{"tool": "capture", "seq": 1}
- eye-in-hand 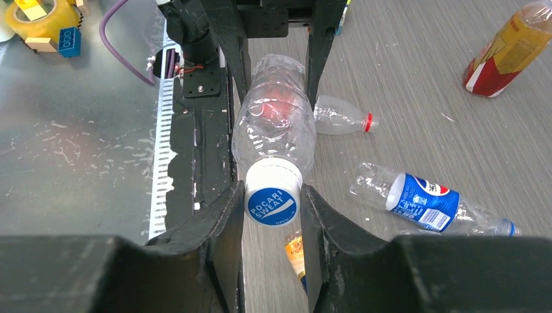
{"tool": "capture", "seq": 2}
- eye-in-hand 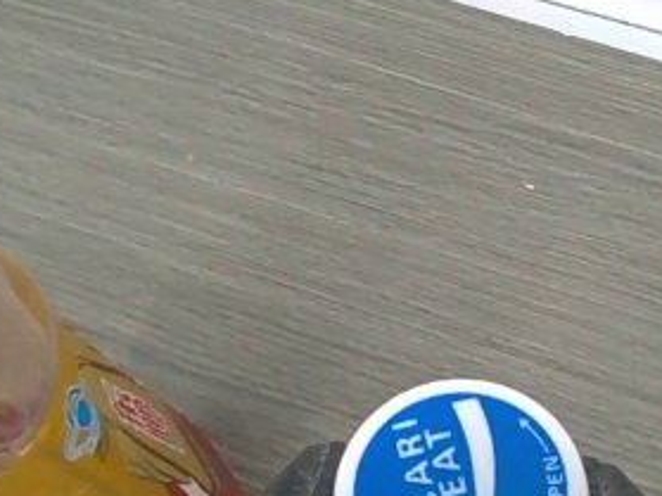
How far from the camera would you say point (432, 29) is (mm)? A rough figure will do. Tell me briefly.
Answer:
It's 429 mm away.
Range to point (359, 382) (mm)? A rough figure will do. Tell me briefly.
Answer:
Roughly 358 mm from the viewpoint.
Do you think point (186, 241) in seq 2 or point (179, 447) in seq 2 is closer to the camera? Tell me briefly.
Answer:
point (179, 447) in seq 2
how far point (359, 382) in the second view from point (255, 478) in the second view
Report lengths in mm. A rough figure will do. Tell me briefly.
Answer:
Around 48 mm, point to point.
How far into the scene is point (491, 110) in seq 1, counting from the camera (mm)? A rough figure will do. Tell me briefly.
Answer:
Roughly 492 mm.
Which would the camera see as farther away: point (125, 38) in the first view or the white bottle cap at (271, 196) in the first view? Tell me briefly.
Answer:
Farther: point (125, 38) in the first view
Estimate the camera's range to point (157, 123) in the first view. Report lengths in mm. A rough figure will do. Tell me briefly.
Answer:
The camera is 502 mm from point (157, 123) in the first view.
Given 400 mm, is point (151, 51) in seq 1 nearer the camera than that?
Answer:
No.
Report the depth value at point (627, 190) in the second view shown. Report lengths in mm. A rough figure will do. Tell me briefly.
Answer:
I'd say 373 mm.
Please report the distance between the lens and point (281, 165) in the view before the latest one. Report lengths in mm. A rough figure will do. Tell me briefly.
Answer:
Close to 149 mm.
